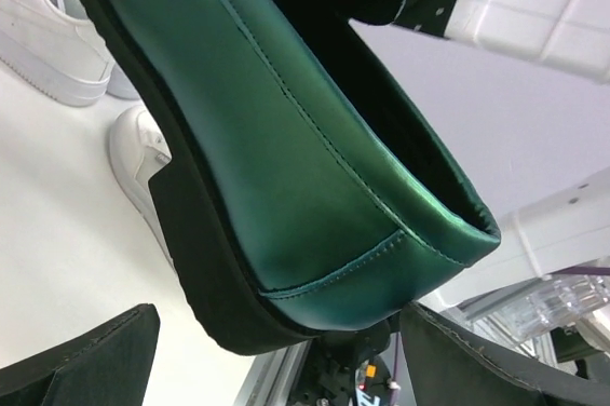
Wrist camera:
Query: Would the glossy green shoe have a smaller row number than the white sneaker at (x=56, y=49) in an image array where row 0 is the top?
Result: no
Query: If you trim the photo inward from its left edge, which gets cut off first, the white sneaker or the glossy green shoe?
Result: the white sneaker
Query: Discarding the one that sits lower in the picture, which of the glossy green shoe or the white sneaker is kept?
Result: the white sneaker
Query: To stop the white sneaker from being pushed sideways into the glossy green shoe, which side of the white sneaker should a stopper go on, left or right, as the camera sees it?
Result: right
